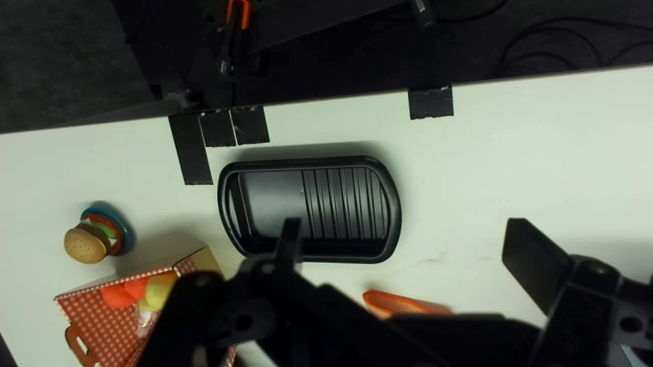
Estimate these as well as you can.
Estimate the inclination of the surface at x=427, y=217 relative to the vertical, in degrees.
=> Around 90°.
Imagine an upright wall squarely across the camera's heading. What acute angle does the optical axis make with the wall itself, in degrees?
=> Around 26°.
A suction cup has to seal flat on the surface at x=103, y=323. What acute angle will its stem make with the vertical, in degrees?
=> Around 74°.
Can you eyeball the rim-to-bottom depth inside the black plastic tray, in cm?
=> Around 2.7 cm.
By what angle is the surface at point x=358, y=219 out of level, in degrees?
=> Around 3°.
